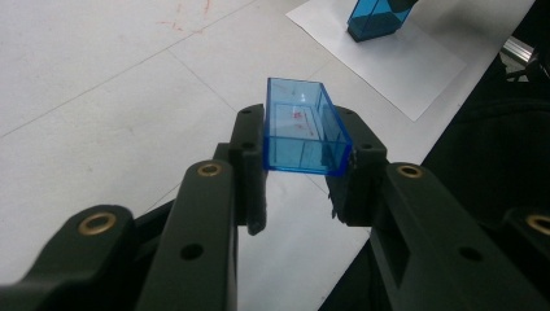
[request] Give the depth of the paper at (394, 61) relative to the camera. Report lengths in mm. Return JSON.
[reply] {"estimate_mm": 255}
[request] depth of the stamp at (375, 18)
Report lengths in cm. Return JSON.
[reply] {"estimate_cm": 23.7}
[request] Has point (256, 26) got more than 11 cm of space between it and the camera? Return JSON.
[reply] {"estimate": true}
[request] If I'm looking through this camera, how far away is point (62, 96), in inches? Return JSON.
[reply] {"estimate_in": 7.2}
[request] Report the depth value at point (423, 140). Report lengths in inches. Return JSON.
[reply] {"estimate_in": 8.7}
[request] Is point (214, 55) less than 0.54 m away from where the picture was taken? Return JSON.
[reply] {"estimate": true}
